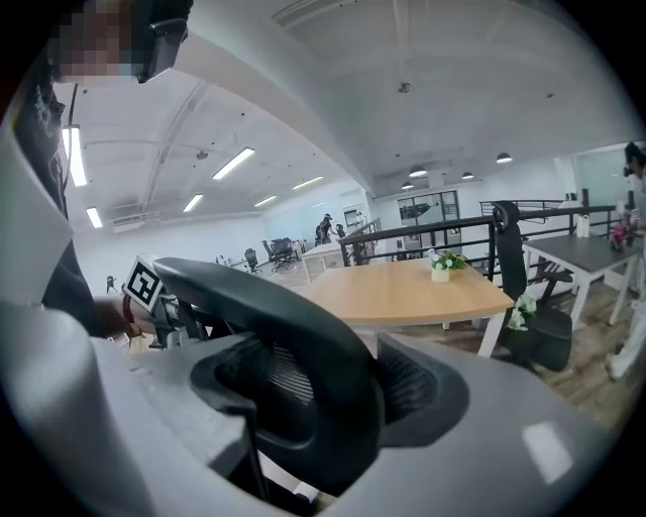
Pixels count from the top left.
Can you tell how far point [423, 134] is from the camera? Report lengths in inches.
Around 132.0 inches.

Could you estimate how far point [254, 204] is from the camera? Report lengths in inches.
Around 241.6 inches.

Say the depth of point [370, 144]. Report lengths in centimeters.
Around 397.1 centimeters.

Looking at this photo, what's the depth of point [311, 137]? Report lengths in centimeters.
Around 138.8 centimeters.

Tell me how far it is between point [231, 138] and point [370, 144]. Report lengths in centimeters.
Around 386.8 centimeters.

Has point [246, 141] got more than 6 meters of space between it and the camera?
No.

